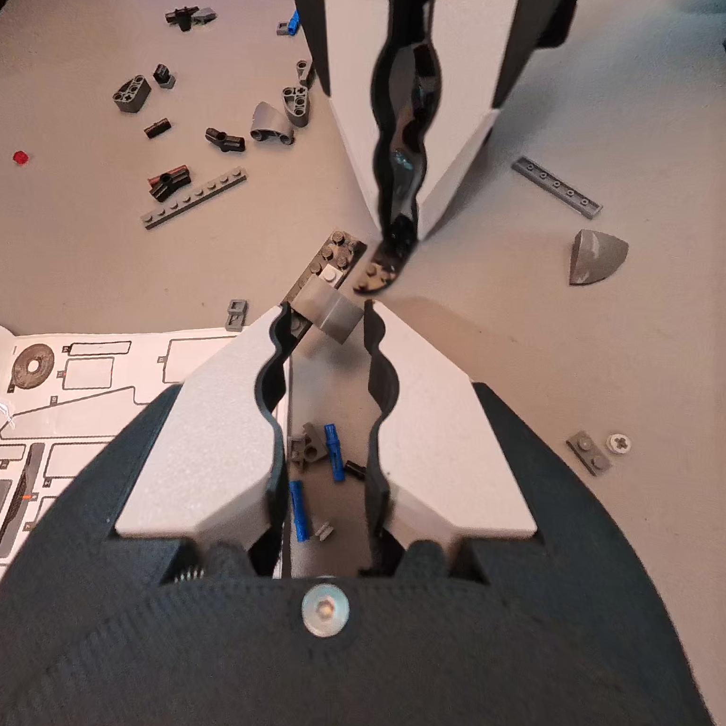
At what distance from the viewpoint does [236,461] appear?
73 mm

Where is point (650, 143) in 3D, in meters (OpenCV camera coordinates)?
(0.145, -0.113, 0.205)

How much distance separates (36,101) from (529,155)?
12.59 inches

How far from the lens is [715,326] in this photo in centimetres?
17.9

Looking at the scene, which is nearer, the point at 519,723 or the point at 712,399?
the point at 519,723

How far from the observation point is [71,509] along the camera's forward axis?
6.2 cm

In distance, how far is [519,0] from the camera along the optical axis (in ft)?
0.372

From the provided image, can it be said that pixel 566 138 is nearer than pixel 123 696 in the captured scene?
No

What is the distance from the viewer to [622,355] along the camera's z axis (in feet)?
0.582

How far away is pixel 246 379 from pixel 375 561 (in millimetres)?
105

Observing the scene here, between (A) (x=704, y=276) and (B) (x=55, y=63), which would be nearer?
(A) (x=704, y=276)

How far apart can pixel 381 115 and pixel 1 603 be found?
0.584 ft

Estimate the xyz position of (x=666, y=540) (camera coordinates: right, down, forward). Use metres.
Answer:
(0.113, 0.066, 0.159)

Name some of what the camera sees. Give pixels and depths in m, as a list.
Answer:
- grey curved slope brick (329, 309): 0.145 m
- grey quarter dome (596, 255): 0.184 m
- small lego assembly (329, 272): 0.151 m
- shorter grey plate (557, 187): 0.196 m
- long grey plate (194, 196): 0.203 m

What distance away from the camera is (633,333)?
7.08 inches

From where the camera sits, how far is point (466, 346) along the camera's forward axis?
0.180 m

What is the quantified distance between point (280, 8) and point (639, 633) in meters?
0.348

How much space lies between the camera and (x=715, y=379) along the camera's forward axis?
17.4 cm
